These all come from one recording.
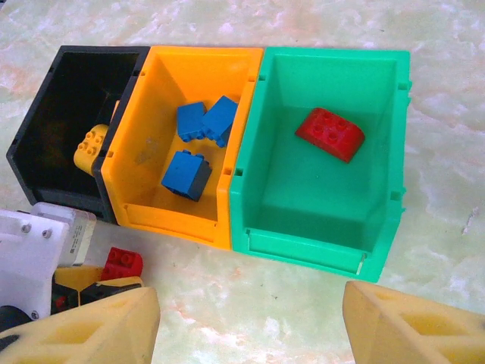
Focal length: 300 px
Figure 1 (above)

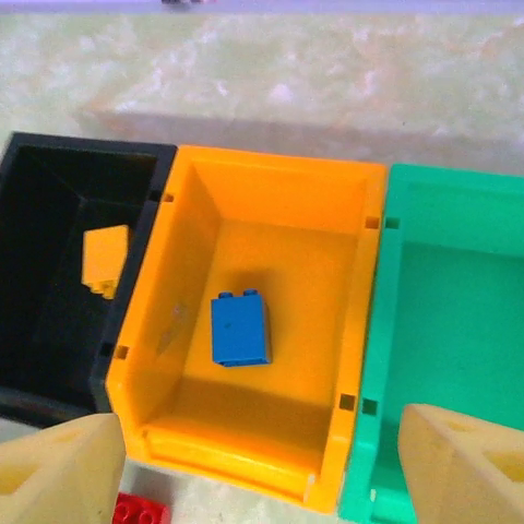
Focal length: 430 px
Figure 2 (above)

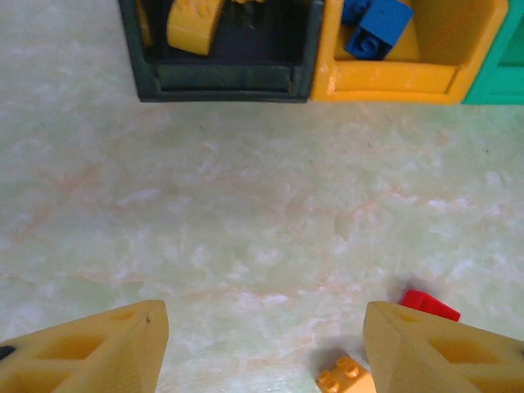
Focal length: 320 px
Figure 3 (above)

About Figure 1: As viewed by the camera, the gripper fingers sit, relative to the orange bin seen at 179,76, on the right.
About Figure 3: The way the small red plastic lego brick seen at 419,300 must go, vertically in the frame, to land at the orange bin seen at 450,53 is up.
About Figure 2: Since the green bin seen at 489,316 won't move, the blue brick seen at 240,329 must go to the right in the image to meet it.
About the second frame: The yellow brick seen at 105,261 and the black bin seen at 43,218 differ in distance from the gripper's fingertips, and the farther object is the black bin.
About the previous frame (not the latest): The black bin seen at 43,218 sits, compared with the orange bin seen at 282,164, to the left in the photo.
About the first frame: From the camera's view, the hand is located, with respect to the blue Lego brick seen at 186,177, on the right.
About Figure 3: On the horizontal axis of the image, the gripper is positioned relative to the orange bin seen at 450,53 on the left.
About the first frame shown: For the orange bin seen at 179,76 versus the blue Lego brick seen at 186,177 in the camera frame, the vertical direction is up.
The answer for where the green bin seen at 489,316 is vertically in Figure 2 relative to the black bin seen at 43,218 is down.
